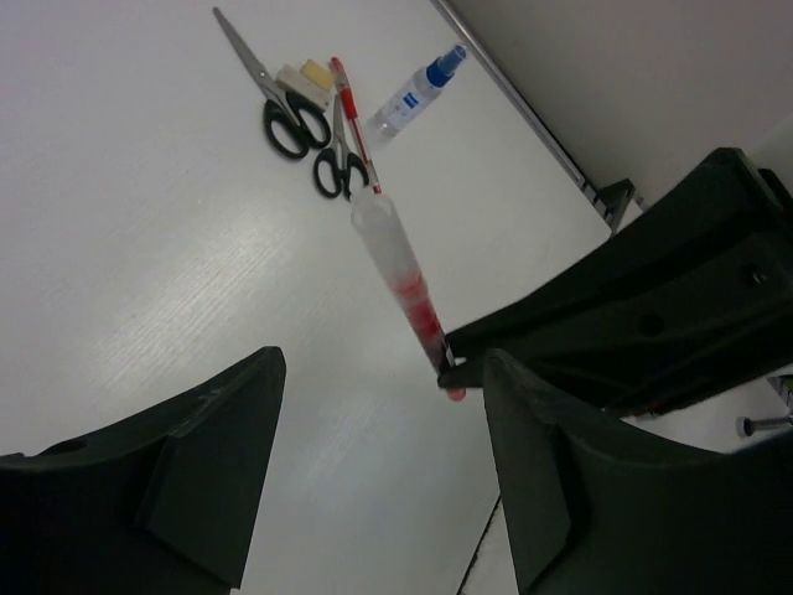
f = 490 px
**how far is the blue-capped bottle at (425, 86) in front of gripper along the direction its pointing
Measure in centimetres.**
approx. 36.3 cm

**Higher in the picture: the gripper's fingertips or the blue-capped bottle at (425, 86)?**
the blue-capped bottle at (425, 86)

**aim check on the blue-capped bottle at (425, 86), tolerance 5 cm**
nope

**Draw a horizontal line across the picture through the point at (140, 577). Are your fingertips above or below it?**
above

